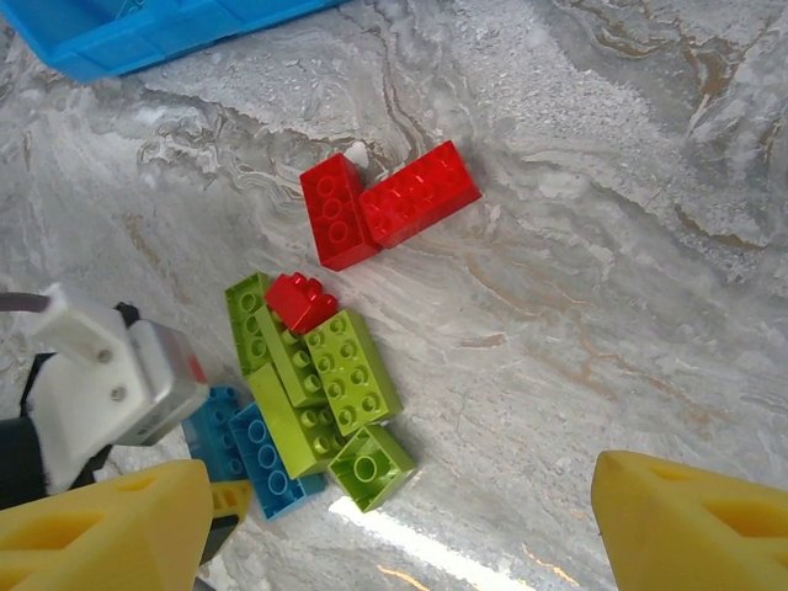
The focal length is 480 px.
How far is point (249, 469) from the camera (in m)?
0.278
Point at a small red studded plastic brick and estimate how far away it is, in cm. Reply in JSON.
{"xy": [297, 298], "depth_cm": 27.5}
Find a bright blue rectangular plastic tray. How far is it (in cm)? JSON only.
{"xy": [91, 40], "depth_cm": 37.8}
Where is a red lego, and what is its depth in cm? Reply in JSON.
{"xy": [434, 187], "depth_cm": 26.2}
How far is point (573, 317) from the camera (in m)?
0.239
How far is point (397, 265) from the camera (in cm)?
28.7
